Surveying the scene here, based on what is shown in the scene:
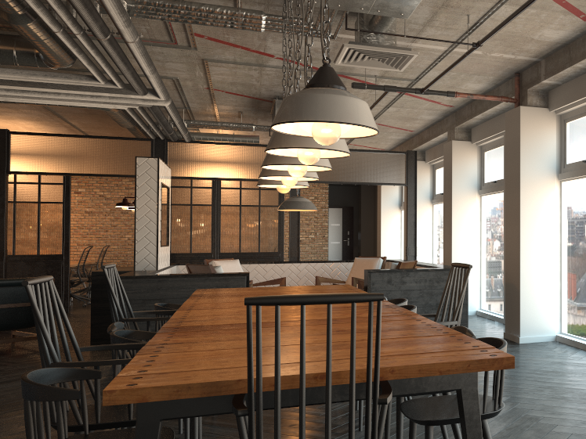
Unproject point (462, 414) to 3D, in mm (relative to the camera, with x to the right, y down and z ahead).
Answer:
(576, 698, 2274)

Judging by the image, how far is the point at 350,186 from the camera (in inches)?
751

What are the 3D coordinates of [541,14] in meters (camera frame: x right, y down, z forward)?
(2.01, -1.76, 5.23)

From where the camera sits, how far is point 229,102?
10.1 m

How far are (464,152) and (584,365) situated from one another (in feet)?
16.1

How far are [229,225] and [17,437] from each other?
797cm

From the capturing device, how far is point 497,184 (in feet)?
29.9

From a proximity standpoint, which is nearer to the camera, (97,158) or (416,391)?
(416,391)

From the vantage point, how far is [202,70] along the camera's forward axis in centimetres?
831

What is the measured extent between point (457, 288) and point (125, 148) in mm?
8462

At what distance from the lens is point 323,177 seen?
11.6 metres

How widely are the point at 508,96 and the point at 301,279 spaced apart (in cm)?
467

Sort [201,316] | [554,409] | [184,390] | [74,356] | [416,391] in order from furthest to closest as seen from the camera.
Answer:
[74,356]
[554,409]
[201,316]
[416,391]
[184,390]

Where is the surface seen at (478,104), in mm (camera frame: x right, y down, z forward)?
(2407, -1591, 8698)

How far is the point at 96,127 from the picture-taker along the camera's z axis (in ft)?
43.2

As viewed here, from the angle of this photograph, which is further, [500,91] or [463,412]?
[500,91]

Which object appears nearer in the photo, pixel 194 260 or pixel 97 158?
pixel 97 158

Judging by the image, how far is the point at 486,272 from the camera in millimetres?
9549

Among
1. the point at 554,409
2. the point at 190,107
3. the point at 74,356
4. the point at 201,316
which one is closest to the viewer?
the point at 201,316

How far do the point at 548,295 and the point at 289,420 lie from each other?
12.1 ft

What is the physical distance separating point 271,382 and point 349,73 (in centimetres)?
629

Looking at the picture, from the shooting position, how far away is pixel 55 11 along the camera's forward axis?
527cm

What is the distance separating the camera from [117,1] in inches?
194
